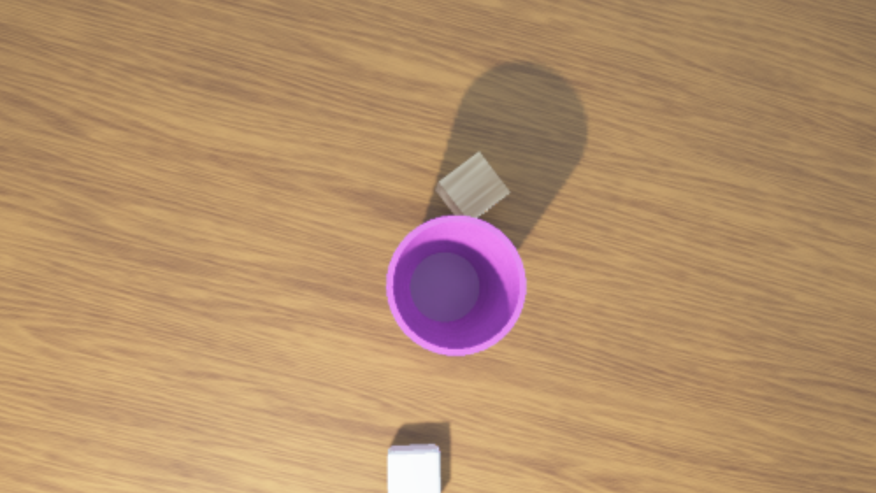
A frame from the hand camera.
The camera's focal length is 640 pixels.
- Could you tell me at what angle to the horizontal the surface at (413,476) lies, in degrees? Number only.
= 0
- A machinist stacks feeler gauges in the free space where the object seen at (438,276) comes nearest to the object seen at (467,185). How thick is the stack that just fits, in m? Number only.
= 0.011
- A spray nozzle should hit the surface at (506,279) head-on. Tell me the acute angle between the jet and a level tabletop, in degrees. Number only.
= 8
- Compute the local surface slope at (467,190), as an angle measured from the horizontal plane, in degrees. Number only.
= 0
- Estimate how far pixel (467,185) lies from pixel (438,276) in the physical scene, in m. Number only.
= 0.060
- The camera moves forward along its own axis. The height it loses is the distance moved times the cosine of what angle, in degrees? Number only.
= 6
